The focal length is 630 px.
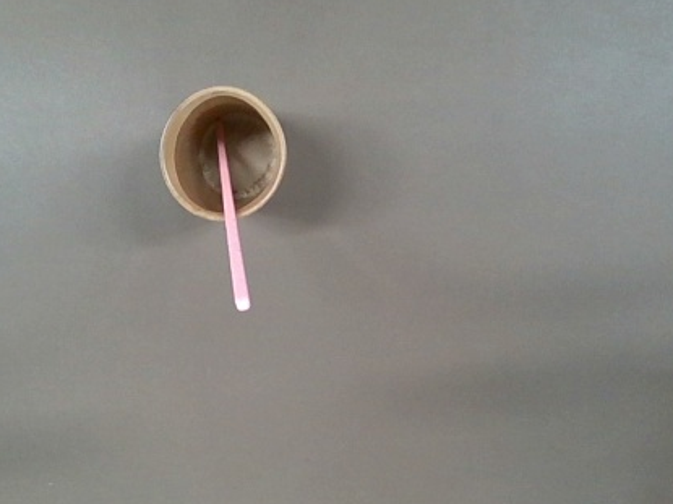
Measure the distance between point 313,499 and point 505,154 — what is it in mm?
348

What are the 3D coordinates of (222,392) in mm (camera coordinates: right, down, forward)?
(-101, 126, 546)

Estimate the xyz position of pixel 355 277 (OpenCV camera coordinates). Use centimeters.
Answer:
(1.6, 2.3, 54.1)

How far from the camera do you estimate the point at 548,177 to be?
54.1cm

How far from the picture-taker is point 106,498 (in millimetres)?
553

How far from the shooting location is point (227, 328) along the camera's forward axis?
53.9 cm

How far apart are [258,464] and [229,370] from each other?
0.093 meters

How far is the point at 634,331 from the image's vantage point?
56.2 cm

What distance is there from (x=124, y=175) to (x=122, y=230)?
46 mm

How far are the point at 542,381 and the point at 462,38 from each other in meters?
0.299

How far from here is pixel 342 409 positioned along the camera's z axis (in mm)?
555

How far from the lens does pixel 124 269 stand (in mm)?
527

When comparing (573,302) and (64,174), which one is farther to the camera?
(573,302)

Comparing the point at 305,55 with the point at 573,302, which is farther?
the point at 573,302

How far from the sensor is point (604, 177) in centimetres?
54.3

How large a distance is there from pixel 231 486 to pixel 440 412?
0.203m

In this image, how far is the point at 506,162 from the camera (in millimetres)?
537

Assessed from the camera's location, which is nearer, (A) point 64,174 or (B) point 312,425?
(A) point 64,174

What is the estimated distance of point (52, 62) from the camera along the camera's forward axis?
0.503 metres

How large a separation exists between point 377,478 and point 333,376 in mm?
107

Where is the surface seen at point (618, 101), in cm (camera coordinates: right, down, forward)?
(22.7, -12.1, 53.6)
